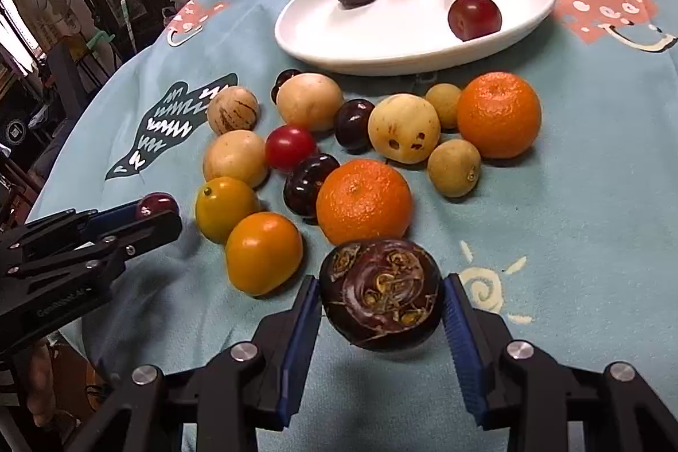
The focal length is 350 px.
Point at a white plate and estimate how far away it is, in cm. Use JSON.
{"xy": [399, 34], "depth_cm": 27.9}
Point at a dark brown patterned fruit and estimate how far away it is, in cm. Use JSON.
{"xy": [380, 287], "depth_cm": 10.8}
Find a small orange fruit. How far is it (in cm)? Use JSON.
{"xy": [364, 199], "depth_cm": 15.2}
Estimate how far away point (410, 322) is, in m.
0.10
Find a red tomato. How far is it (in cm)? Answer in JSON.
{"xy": [288, 145], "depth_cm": 19.9}
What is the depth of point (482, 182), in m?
0.18
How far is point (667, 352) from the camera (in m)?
0.10
